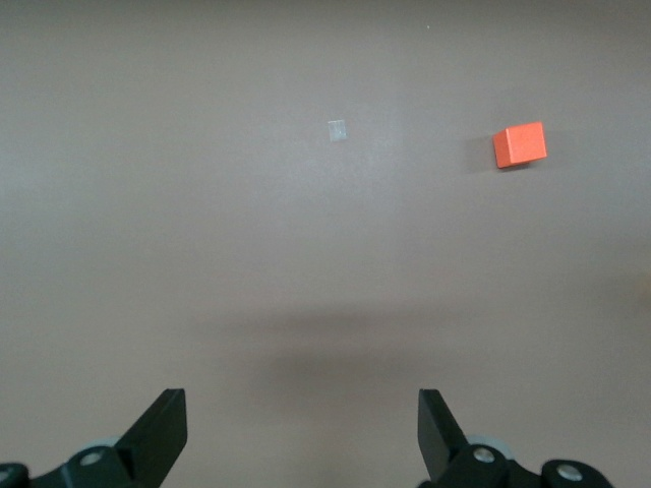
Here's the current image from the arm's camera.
What is the distance between the surface at (341,233) and the surface at (131,394), measured point to point? A rough figure will do. Answer in a sentence.
The direct distance between the surface at (341,233) and the surface at (131,394) works out to 419 millimeters.
Which one is closer to the lens, the surface at (2,265) or the surface at (485,471), in this image? Answer in a sentence.
Of the surface at (2,265) and the surface at (485,471), nearest the camera position is the surface at (485,471).
Tell me the distance between the camera and the surface at (264,191). A rough figure will do. Answer in a sentence.
The surface at (264,191) lies at roughly 589 millimeters from the camera.
